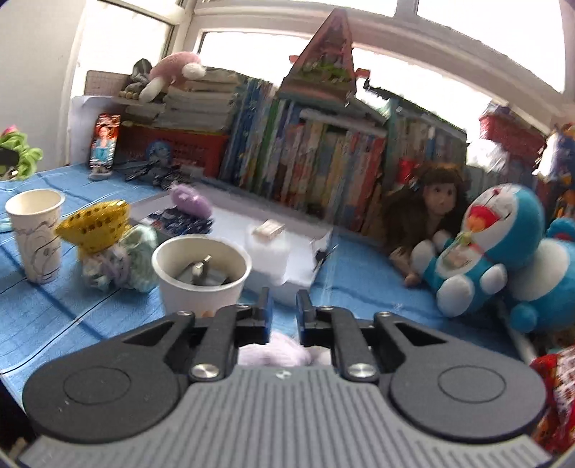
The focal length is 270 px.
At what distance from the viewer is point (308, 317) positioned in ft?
0.32

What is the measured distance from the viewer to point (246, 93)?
565 mm

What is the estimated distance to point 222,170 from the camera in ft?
2.09

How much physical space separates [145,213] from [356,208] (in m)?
0.46

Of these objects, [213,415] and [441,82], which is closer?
[213,415]

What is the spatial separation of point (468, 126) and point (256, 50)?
27.79 inches

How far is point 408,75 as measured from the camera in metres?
0.63

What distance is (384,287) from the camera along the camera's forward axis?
1.305 ft

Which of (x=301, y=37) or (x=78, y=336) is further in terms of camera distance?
(x=301, y=37)

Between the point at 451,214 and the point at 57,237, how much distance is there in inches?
24.69

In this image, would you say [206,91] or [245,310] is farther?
[206,91]

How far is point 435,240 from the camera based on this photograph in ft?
1.49

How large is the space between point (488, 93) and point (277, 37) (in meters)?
0.68

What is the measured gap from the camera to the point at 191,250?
222mm

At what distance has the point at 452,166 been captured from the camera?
0.44m

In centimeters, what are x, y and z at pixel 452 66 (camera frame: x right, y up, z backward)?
(48.6, 47.6, -55.5)

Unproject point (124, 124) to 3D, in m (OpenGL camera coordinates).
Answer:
(-0.441, 0.291, -0.596)
